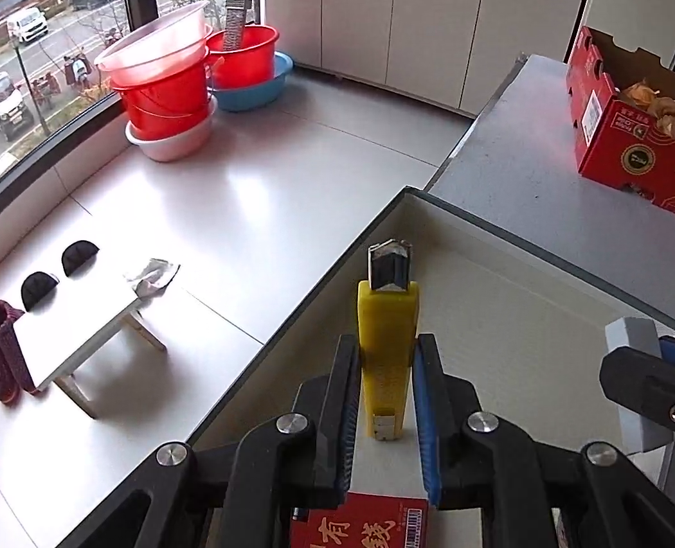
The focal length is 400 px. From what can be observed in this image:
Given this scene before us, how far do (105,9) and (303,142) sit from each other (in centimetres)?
88.2

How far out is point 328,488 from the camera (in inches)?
2.58

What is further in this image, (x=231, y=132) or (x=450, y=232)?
(x=231, y=132)

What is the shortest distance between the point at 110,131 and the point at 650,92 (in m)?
1.473

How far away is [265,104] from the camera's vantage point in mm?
1359

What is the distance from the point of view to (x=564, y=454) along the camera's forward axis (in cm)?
6.7

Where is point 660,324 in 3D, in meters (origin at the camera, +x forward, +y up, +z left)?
(0.181, -0.035, -0.195)

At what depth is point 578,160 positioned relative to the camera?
1.030 ft

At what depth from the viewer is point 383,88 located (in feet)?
4.417

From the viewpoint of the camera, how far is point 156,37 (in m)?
0.848

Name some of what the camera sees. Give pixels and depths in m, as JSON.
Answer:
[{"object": "grey block", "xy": [629, 337], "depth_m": 0.109}, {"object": "white tray", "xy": [530, 324], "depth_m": 0.217}, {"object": "yellow utility knife", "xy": [386, 337], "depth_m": 0.108}, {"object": "red packet", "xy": [362, 530], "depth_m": 0.144}]

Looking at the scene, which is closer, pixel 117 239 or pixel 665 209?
pixel 665 209

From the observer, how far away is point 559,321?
21.7 cm

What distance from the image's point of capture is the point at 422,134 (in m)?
1.232

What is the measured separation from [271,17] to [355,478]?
1.652 m

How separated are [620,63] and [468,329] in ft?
1.496

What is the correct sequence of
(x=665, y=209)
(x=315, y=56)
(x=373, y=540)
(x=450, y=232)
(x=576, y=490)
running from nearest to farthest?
1. (x=576, y=490)
2. (x=373, y=540)
3. (x=450, y=232)
4. (x=665, y=209)
5. (x=315, y=56)

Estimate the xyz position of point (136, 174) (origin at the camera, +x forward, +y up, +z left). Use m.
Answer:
(1.153, 0.312, 0.670)
